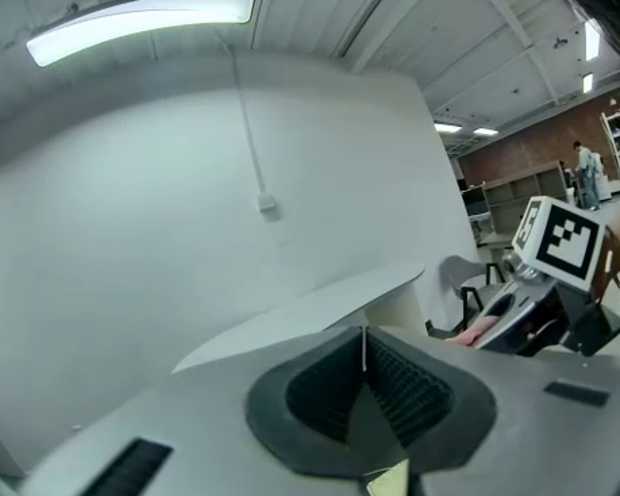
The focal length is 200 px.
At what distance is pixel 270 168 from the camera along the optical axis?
1230 mm

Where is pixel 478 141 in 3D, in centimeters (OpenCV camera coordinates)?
(430.0, -277.2, 366.1)

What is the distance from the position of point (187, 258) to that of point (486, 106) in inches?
195.18

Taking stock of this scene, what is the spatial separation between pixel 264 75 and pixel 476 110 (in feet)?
13.08

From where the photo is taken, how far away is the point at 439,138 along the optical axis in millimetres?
1742

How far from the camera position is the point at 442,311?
1.56 meters

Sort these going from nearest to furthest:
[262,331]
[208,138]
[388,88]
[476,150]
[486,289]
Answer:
[262,331] → [208,138] → [486,289] → [388,88] → [476,150]

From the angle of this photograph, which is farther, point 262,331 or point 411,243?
point 411,243

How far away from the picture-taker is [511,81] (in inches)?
61.27

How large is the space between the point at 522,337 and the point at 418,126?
7.280 ft

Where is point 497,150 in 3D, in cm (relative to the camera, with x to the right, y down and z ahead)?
(467.3, -243.9, 338.4)

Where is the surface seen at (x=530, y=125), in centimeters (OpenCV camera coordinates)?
(492.0, -278.8, 240.2)

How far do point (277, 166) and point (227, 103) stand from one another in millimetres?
573

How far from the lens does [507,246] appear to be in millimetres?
1459

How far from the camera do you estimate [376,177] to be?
1447 mm

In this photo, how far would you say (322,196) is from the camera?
1.31m

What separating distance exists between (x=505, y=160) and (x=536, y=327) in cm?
597.0

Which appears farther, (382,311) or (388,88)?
(388,88)

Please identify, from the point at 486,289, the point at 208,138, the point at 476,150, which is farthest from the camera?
the point at 476,150

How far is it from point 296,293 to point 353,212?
2.153 ft

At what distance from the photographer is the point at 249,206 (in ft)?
3.89

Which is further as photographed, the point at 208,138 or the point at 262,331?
the point at 208,138

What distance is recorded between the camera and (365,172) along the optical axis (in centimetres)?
142.1
